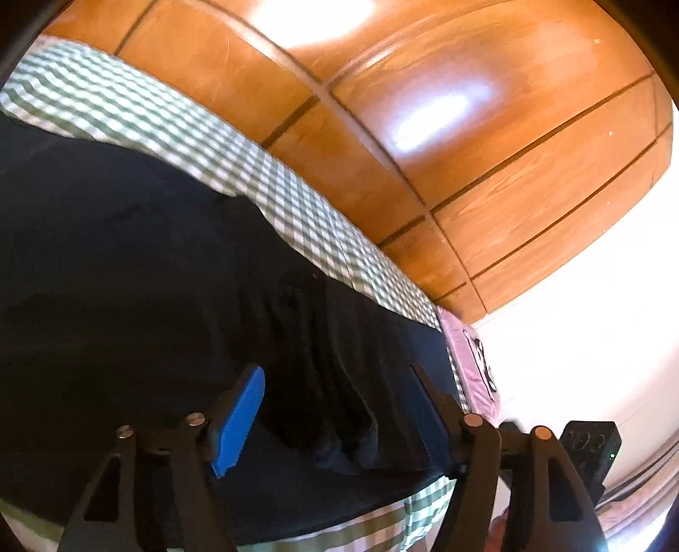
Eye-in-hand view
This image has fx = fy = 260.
(1) I'd like the distance from the camera to the pants near column 127, row 276. Answer in inches.
Solution: About 4.4 inches.
(2) Estimate the real-world distance between the pants near column 127, row 276 and the pink pillow near column 471, row 365. Answer in inches.
Solution: About 28.4 inches.
(3) Which is further into the scene, the pink pillow near column 471, row 365 or the wooden wardrobe near column 424, row 127?
Solution: The pink pillow.
(4) Which is closer: pixel column 415, row 211, pixel column 283, row 482?
Solution: Pixel column 283, row 482.
(5) What distance separates pixel column 483, row 405 from the camera? Answer in inches.
Solution: About 21.3 inches.
(6) What's the straight distance from pixel column 151, row 246 over to the wooden wardrobe near column 424, row 127? Answer in inches.
Solution: About 19.2 inches.
(7) Tell me how far into the scene pixel column 250, row 494 sits, measured from the camera. Answer in inches.
Solution: About 4.2 inches.
(8) distance from camera to pixel column 151, row 246? Answer in inches.
Solution: About 5.2 inches.
